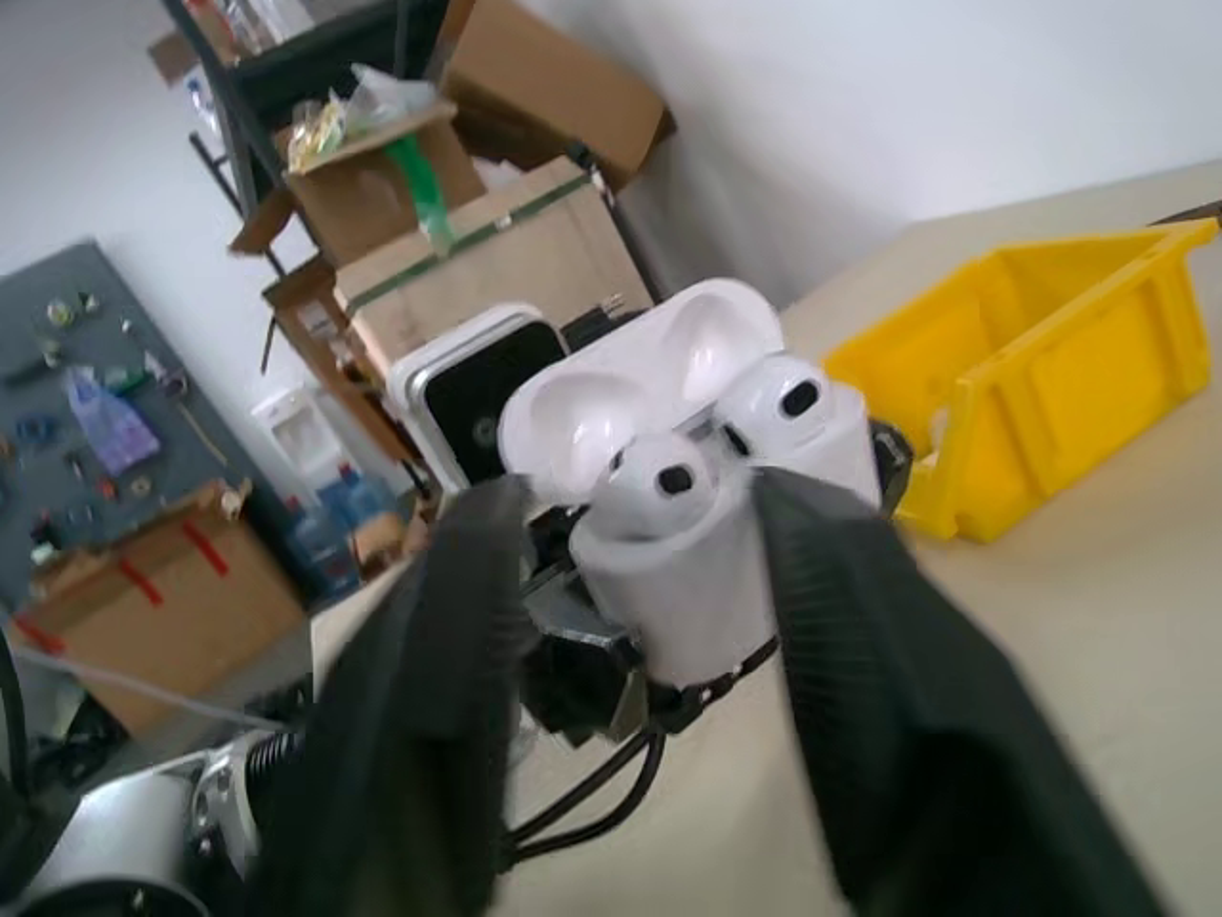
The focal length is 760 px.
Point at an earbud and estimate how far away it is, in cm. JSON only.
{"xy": [655, 491], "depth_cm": 10.9}
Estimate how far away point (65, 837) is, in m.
0.251
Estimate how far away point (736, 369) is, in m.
0.131
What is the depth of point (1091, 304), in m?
0.330
